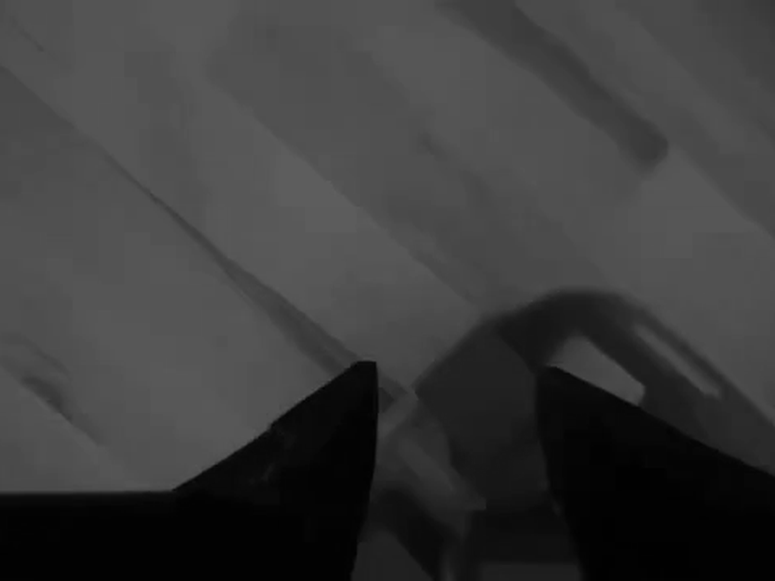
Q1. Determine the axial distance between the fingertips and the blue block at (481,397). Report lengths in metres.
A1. 0.032 meters

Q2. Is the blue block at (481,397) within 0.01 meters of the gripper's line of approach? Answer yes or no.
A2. No

